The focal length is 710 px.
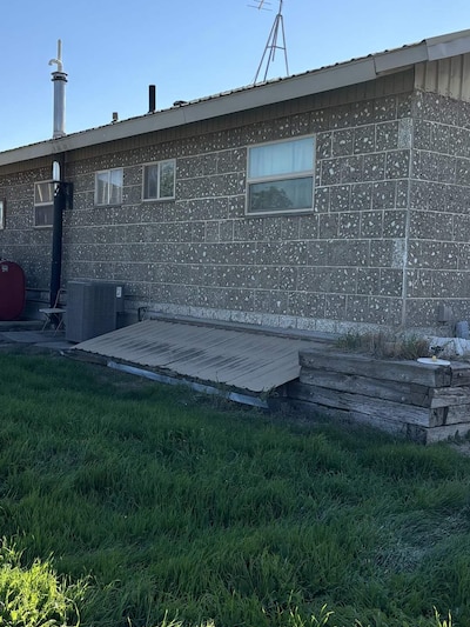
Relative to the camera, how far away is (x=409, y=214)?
723 cm

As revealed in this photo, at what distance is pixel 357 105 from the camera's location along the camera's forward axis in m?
7.75

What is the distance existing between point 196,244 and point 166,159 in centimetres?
159

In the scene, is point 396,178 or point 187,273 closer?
point 396,178

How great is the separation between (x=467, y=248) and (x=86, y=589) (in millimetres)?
6006

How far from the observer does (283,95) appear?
8.01 m

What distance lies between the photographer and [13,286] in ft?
44.3

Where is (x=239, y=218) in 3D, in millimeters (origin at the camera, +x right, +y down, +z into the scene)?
(48, -1245, 9303)

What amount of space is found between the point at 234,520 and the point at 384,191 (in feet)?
14.5

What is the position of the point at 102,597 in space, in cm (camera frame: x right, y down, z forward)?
(-58, 124, 308)

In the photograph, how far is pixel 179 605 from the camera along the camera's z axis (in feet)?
10.0

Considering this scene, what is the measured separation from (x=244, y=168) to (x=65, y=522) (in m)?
6.23

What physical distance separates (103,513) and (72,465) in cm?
84

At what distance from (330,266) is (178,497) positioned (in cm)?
429

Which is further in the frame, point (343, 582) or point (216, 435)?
point (216, 435)

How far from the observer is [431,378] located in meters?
5.85

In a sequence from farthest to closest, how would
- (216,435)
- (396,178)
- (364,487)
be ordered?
(396,178) → (216,435) → (364,487)

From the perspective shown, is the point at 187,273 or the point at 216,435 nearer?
the point at 216,435

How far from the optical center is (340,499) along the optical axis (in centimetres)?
460

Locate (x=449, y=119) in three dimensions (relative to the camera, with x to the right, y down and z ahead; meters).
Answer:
(2.21, -2.01, 7.52)

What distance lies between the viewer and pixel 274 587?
3.32 meters

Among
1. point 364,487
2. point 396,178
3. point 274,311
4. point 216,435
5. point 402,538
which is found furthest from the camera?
point 274,311

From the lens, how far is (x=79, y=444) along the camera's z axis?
518 centimetres
